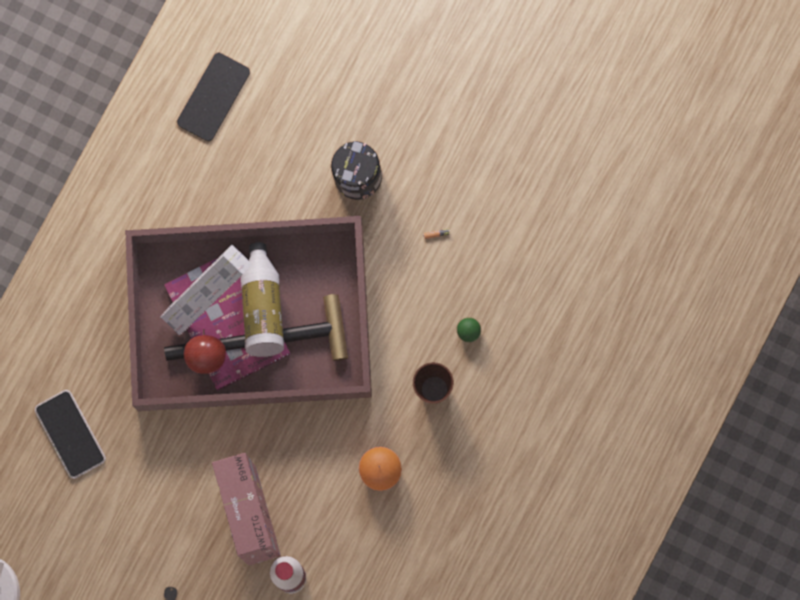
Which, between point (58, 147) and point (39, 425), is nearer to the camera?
point (39, 425)

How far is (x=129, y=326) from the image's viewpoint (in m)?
5.036

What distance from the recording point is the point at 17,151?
6.095 metres

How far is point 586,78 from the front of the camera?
5153mm

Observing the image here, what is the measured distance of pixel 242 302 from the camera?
5.090m

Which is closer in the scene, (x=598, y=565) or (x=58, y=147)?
(x=598, y=565)

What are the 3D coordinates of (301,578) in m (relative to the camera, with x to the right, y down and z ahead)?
(-0.162, 0.459, 4.928)

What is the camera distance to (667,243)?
5.100 metres

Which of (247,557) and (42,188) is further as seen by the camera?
(42,188)

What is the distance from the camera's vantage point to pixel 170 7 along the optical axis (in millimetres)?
5202

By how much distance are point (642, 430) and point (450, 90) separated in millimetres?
674

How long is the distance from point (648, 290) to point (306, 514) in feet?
2.277

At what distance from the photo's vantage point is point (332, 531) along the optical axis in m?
5.041

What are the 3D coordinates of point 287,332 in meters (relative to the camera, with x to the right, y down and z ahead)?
(-0.191, 0.055, 5.071)

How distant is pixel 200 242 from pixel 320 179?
233 mm

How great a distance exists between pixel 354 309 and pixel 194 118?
434mm

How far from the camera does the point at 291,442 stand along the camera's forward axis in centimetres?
506.8
